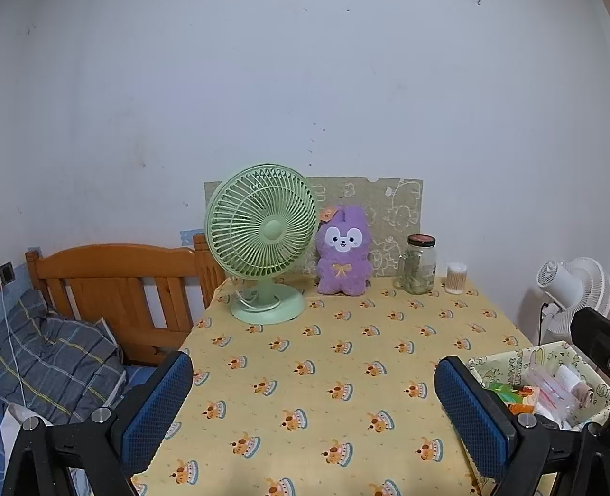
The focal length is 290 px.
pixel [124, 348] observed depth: 89 centimeters
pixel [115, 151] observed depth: 74 centimeters
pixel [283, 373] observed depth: 44 centimeters
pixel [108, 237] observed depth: 82 centimeters
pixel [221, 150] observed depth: 73 centimeters
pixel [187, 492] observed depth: 22 centimeters
